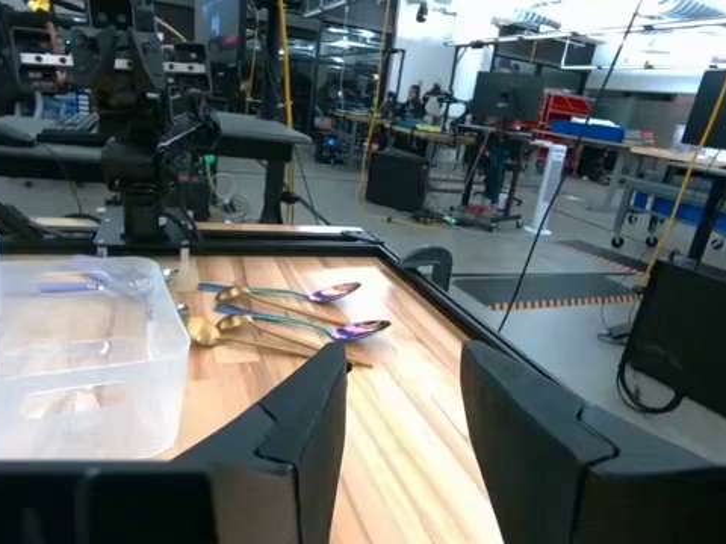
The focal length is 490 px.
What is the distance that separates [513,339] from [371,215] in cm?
236.8

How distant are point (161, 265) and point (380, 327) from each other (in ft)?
1.129

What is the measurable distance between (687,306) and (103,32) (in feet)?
8.132

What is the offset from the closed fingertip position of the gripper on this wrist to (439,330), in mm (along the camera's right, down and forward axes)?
(85, 54, 511)

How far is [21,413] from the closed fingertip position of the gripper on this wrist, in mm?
305

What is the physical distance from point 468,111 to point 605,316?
8.660ft

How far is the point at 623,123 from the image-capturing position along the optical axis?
205.33 inches

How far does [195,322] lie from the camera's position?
0.537 meters

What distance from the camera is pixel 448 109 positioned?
5.212m

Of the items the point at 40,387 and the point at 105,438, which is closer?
the point at 40,387

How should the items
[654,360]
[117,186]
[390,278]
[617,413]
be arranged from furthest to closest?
[654,360]
[617,413]
[390,278]
[117,186]

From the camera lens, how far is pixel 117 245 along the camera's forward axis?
69.5cm

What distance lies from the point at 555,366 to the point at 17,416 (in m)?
2.442

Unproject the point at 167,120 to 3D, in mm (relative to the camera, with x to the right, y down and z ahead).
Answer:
(-242, -188, 606)

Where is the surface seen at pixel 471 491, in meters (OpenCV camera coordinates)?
(0.083, 0.169, 0.373)

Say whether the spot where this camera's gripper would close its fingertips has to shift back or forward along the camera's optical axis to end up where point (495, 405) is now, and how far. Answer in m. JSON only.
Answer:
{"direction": "back", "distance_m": 0.023}

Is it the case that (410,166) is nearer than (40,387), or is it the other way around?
(40,387)

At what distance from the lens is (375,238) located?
898 mm

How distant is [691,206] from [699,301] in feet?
6.013

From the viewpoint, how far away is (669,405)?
2150mm

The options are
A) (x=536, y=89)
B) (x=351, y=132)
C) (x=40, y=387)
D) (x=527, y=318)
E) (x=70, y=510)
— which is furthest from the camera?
(x=351, y=132)

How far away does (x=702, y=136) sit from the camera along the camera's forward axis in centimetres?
261.4

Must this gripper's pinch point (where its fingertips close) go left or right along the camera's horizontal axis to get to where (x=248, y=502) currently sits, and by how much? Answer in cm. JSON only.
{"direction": "left", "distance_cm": 2.0}

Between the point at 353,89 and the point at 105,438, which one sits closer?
the point at 105,438

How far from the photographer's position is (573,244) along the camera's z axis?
487.1 cm

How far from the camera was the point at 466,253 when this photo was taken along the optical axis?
4.048m

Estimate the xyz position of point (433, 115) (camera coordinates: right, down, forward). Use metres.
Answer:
(0.771, -1.717, 5.381)
